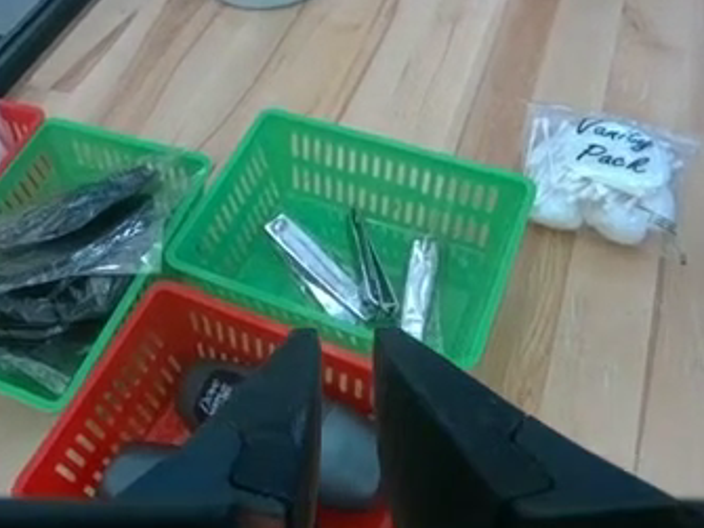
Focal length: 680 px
> How far is the surface at [633, 470] from me, looking through this camera?
I'd say 0.319 m.
> Give me the depth of the surface at [366, 430].
0.288 m or so.
> Depth reading at the surface at [503, 154]?
Approximately 0.426 m.
> I want to know how far the surface at [312, 24] is from the camera.
The depth is 0.504 m.
> The surface at [433, 146] — depth?
Roughly 0.431 m.
> How far is it from the surface at [312, 24] over to the surface at [633, 470]?
Approximately 0.364 m.
> So how far away from us is the surface at [175, 331] in this picture?
0.325 m.
